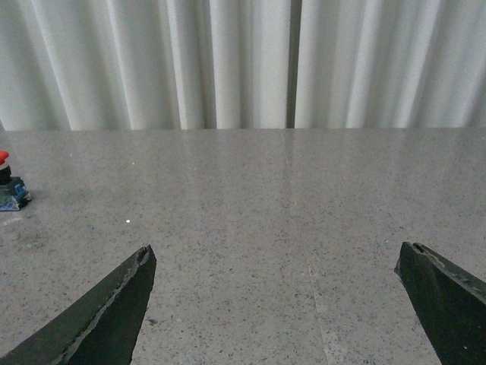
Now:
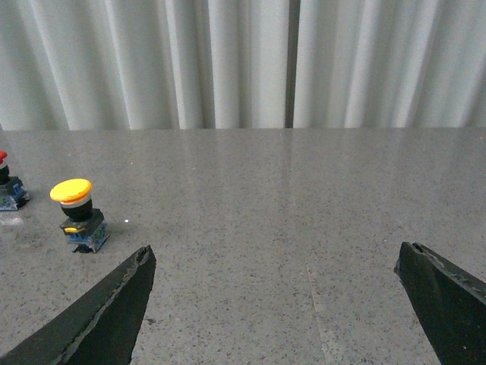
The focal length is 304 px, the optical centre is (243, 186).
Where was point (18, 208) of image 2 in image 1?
[20, 208]
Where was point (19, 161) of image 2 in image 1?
[20, 161]
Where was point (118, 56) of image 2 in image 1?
[119, 56]
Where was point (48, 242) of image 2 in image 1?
[50, 242]
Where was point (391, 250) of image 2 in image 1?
[393, 251]
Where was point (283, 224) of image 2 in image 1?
[285, 225]
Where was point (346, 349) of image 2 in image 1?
[348, 350]
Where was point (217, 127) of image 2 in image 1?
[218, 127]
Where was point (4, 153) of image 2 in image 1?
[6, 154]
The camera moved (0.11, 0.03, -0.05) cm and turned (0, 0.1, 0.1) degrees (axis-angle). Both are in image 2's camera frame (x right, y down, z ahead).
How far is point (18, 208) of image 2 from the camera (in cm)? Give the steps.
Match in image 1: (20, 208)
Lens distortion: small
With the camera's turn undone = (20, 208) rotated by (0, -0.1, -0.1) degrees = (19, 208)
Parallax in x = 19 - 18 = 1 px, too small to triangulate
Depth by eye ≈ 41.4 cm
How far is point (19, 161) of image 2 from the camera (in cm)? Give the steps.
Match in image 1: (20, 161)
Lens distortion: small
With the camera's turn undone = (20, 161) rotated by (0, -0.1, -0.1) degrees = (19, 161)
Parallax in x = 19 - 19 = 0 px, too small to triangulate
Depth by eye ≈ 54.9 cm
